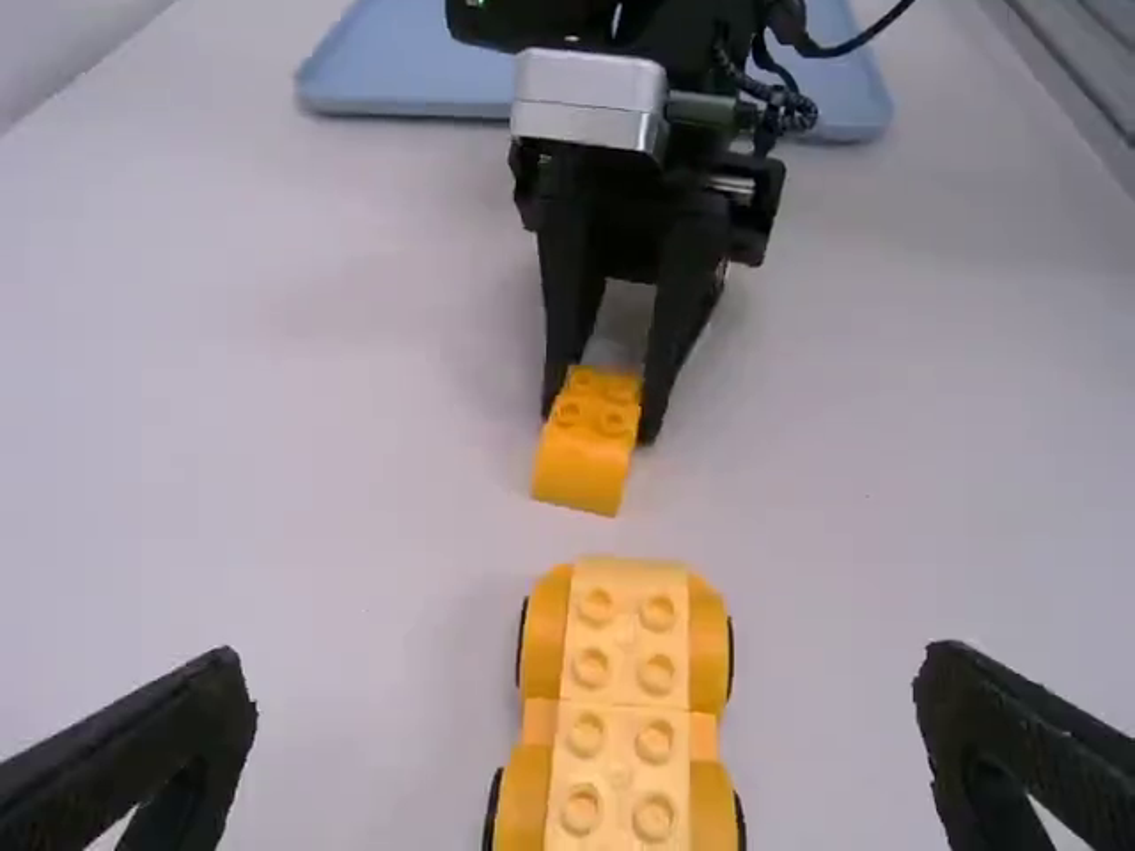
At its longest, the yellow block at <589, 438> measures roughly 5.1 centimeters.
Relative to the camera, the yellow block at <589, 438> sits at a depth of 24.1 centimeters.
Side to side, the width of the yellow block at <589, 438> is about 3.2 centimeters.
